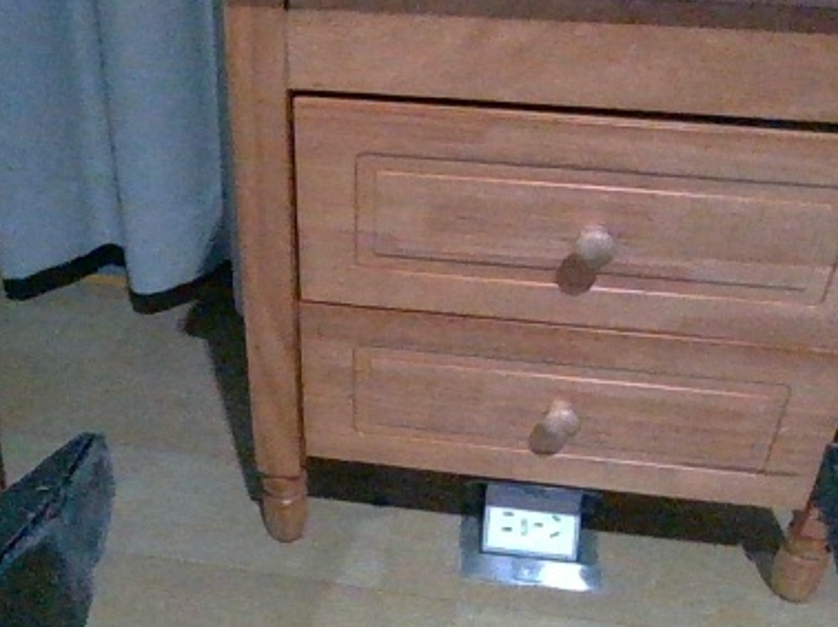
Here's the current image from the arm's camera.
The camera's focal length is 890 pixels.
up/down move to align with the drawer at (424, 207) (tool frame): 154mm down
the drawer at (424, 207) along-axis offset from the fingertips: 405mm
